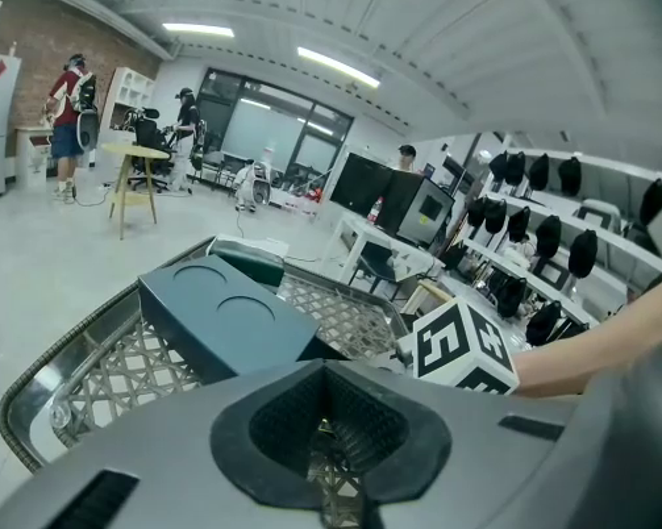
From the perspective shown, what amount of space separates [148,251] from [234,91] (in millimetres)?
4296

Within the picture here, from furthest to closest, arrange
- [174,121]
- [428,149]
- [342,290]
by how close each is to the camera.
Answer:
1. [428,149]
2. [174,121]
3. [342,290]

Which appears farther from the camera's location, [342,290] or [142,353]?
[342,290]

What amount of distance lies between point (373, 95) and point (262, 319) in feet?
14.80

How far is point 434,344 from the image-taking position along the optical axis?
0.15 m

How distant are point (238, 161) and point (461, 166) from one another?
5650 millimetres

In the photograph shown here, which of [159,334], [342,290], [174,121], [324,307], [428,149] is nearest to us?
[159,334]

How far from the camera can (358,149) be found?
3.71m

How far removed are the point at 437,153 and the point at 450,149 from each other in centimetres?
76.6

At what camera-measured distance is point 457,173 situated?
15.238ft

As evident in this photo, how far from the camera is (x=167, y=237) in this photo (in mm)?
1502

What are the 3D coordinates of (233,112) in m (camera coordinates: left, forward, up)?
(2.099, 3.456, 3.377)

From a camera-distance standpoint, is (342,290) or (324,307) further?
(342,290)

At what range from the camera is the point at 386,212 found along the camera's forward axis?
1.45 m

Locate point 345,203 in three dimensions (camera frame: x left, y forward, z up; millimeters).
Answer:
(-127, 1666, 527)

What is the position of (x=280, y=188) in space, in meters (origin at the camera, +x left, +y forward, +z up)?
(1.113, 4.223, 1.714)

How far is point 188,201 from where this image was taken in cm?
245.0

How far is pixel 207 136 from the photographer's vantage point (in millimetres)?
3553

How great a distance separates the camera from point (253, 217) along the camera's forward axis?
2.94m

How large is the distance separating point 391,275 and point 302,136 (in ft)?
12.49

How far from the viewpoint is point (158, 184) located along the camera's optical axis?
236.4 centimetres

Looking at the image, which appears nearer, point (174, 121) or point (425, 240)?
point (425, 240)

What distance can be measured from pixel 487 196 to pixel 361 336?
1615 mm
